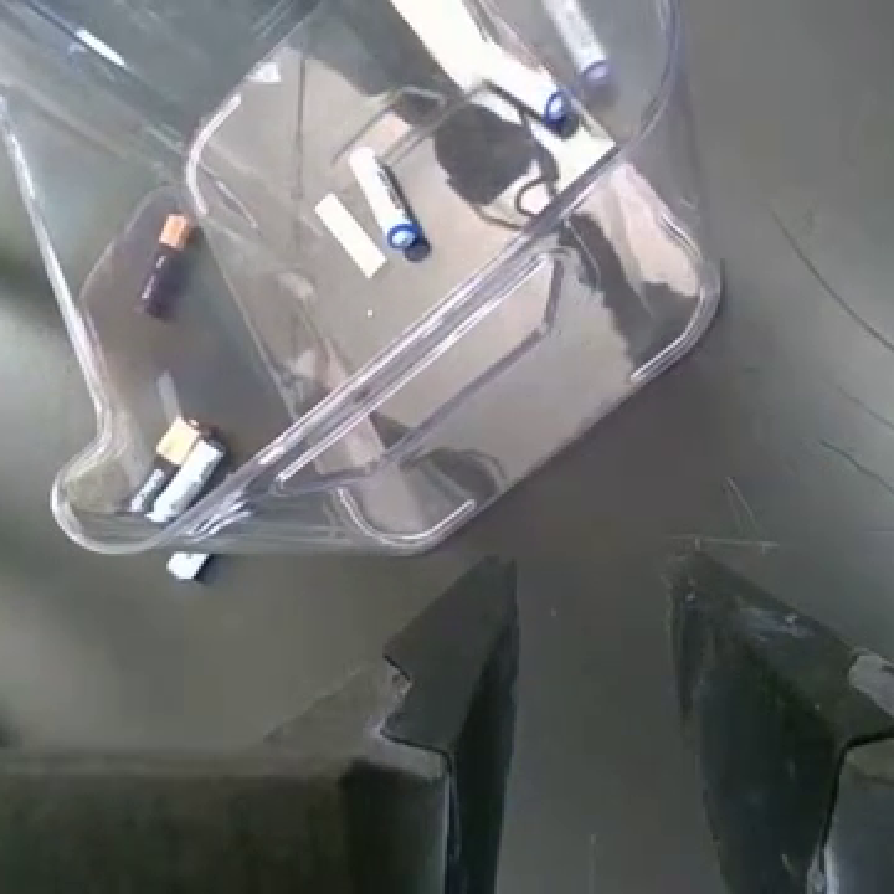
**distance gripper fingertips→the white battery at (x=388, y=207)?
A: 37.6 cm
B: 21.3 cm**
B

**Left or right of the claw is the black-and-copper battery at (x=167, y=274)?
A: left
B: right**
A

**Determine the axial distance between the fingertips and the silvery-white battery at (x=212, y=448).
A: 36.6 cm
B: 18.3 cm**
B

**Determine whether the silvery-white battery at (x=212, y=448) is positioned to the right of the gripper in the frame.
A: No
B: Yes**
A

**How much more forward travel do the fingers need to be level with the black-and-copper battery at (x=167, y=274)?
A: 24.6 cm
B: 7.1 cm
C: 13.2 cm**
A

**Up-down offset from the TCP line to the black-and-copper battery at (x=167, y=274), per the wrist camera? I need it in centimetres.**
Up by 0.9 cm

